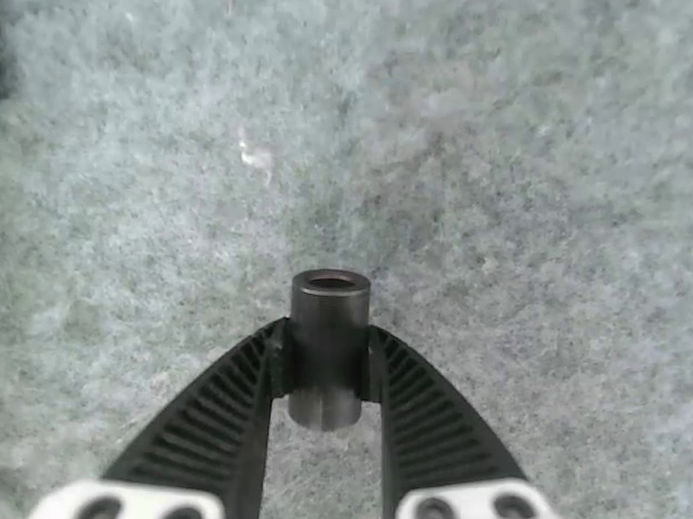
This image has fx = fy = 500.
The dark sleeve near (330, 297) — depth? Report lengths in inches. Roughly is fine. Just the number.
4

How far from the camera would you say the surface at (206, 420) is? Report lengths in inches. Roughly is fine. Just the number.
4

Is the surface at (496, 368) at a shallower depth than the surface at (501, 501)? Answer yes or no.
no

